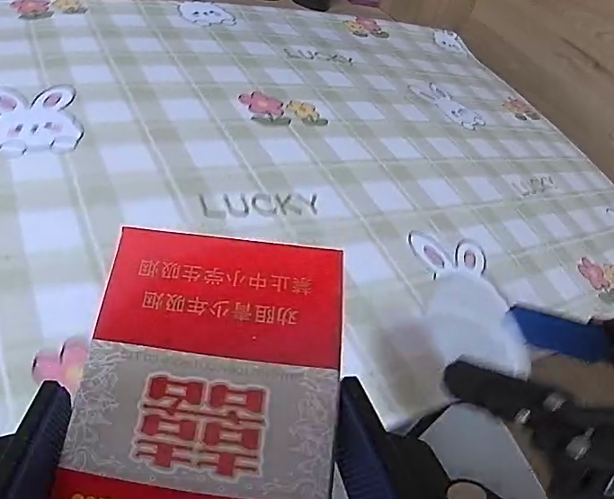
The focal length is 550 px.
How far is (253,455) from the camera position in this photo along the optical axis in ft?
0.325

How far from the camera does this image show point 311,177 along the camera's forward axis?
429 millimetres

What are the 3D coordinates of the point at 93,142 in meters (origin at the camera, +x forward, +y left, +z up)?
(0.371, 0.152, 0.078)

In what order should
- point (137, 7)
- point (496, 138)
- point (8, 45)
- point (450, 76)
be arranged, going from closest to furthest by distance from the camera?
point (8, 45) < point (137, 7) < point (496, 138) < point (450, 76)

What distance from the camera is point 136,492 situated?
91mm

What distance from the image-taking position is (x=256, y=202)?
1.261 ft

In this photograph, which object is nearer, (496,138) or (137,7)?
(137,7)

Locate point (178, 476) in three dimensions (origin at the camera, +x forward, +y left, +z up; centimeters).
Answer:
(9.4, 2.2, -4.2)

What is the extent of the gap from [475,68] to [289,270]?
77.9cm

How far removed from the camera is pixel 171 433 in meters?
0.099

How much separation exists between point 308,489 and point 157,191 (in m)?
0.290

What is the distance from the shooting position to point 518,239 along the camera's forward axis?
47.5cm

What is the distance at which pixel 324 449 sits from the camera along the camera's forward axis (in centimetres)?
10.3

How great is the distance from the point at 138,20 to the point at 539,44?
643mm

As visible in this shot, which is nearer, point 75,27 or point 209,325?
point 209,325

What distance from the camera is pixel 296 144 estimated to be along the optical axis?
1.495 ft

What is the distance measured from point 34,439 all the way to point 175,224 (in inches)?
10.29

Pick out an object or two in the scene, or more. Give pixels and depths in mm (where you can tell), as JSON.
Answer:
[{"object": "lid", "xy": [471, 323]}, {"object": "red cigarette pack", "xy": [210, 431], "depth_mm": 100}]
